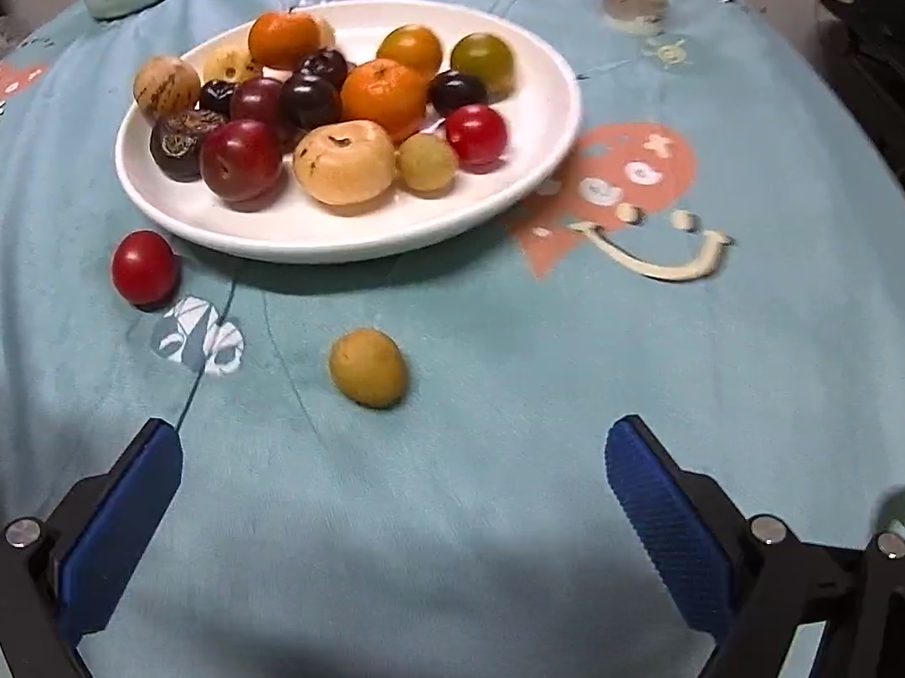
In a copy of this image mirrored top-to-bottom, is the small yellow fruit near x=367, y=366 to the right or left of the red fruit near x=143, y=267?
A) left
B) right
B
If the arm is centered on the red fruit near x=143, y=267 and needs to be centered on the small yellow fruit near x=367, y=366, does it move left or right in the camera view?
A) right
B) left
A
